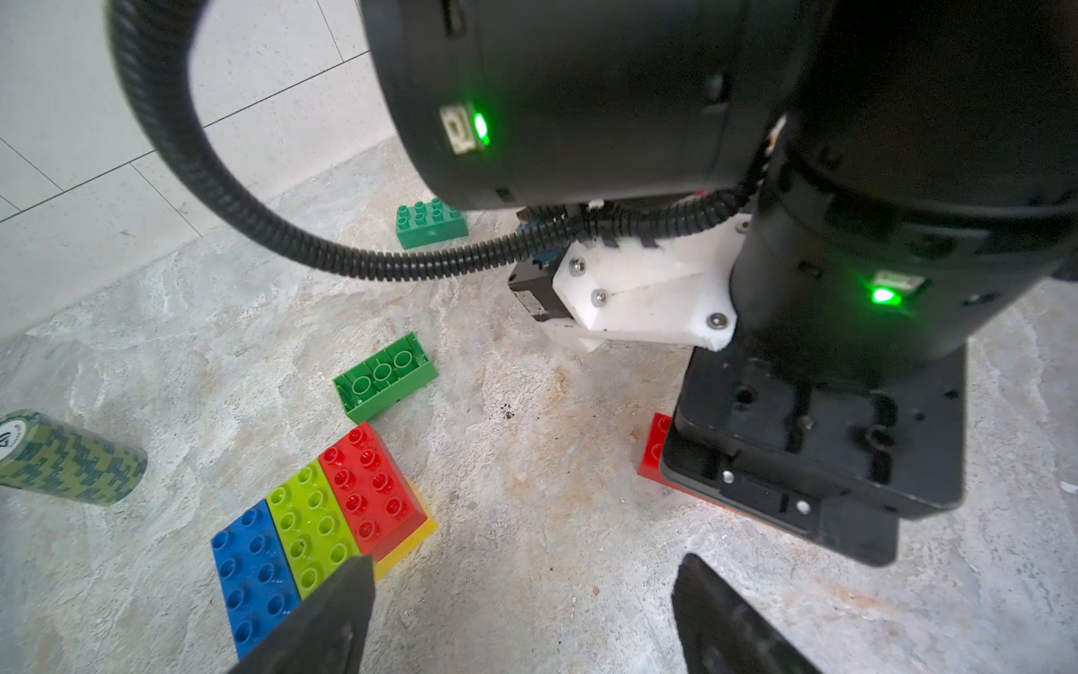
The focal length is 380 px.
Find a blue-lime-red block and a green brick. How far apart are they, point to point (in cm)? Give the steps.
Blue-lime-red block: at (260, 593), depth ≈ 17.8 cm
Green brick: at (398, 370), depth ≈ 26.0 cm
Offset in the image plane ≈ 10.2 cm
Depth offset = 26.0 - 17.8 = 8.2 cm
Straight-line distance = √(offset in the image plane² + depth offset²) = √(10.2² + 8.2²) = 13.1 cm
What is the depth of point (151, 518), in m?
0.249
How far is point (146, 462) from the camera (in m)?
0.270
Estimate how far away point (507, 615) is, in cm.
19.2
